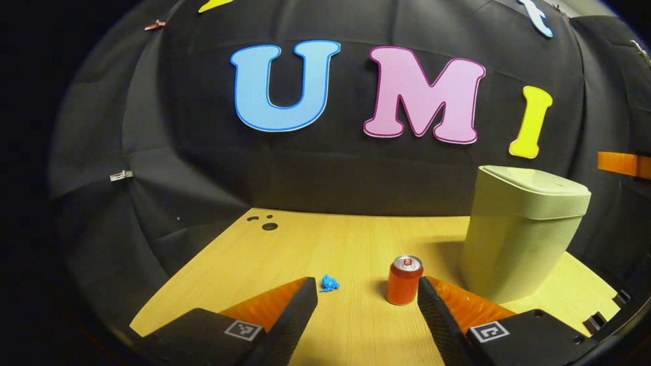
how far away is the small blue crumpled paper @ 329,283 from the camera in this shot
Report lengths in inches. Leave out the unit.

16.0

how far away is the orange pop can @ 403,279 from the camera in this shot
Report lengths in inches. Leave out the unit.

12.9

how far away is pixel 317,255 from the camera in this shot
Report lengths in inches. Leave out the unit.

21.0

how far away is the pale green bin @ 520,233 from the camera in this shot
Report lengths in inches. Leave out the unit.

8.6

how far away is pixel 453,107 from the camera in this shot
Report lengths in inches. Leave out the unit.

20.2

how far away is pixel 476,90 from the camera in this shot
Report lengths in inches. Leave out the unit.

18.7

